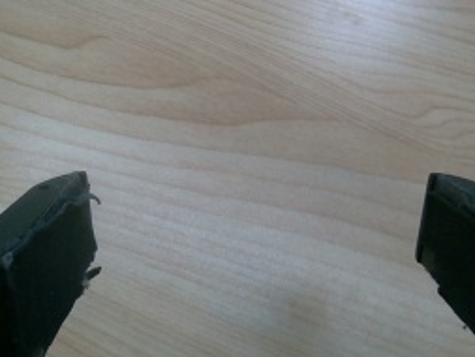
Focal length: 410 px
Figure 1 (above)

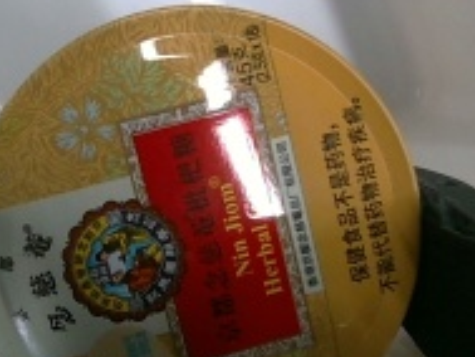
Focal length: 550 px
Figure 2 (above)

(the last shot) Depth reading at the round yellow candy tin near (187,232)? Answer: around 7.0 centimetres
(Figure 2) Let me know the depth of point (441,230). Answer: around 8.0 centimetres
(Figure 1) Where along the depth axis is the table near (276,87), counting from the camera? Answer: around 17.7 centimetres
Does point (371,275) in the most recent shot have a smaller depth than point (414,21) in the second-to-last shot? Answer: yes
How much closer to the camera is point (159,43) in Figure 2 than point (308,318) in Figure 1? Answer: 7.4 centimetres
